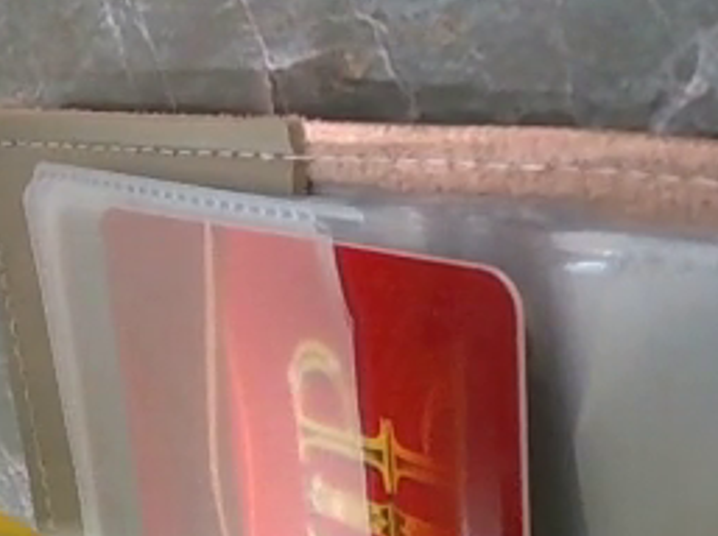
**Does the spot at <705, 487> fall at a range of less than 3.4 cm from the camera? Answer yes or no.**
No

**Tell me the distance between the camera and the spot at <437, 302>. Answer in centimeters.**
8.3

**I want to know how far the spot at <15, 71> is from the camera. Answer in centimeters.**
13.9

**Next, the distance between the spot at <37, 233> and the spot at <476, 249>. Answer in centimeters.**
7.0

